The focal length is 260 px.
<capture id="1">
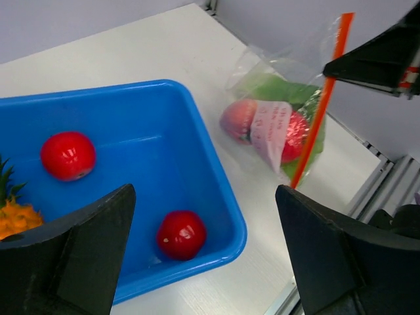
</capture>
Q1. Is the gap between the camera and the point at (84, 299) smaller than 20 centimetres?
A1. Yes.

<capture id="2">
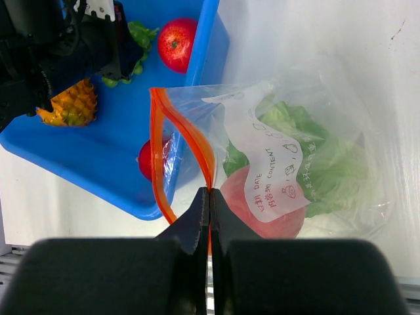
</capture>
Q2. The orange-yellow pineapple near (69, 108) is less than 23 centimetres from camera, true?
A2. No.

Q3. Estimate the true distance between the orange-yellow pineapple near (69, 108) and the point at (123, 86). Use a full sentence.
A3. The distance from the orange-yellow pineapple near (69, 108) to the point at (123, 86) is 10.6 centimetres.

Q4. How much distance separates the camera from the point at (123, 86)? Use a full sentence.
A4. The camera sees the point at (123, 86) at a depth of 48.7 centimetres.

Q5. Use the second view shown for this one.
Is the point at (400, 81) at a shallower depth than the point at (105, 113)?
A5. Yes.

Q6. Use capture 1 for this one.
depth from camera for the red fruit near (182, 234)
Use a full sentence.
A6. The estimated depth of the red fruit near (182, 234) from the camera is 36.8 centimetres.

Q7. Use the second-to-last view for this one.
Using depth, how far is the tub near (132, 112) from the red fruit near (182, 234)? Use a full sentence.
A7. A string stretched from the tub near (132, 112) to the red fruit near (182, 234) would measure 23.0 centimetres.

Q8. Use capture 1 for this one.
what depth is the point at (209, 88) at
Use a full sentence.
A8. In camera coordinates, the point at (209, 88) has a depth of 62.5 centimetres.

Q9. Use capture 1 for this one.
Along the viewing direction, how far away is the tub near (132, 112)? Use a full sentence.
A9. Relative to the camera, the tub near (132, 112) sits at a depth of 45.0 centimetres.

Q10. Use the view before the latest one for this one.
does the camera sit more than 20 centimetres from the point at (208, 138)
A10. Yes.

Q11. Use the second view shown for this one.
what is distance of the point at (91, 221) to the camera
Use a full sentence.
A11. The picture puts the point at (91, 221) at a depth of 55.2 centimetres.

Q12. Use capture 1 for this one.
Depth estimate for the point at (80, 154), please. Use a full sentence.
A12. Looking through the camera, the point at (80, 154) is about 40.3 centimetres away.

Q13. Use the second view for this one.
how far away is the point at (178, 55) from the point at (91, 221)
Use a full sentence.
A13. The point at (91, 221) and the point at (178, 55) sit about 40.2 centimetres from each other.

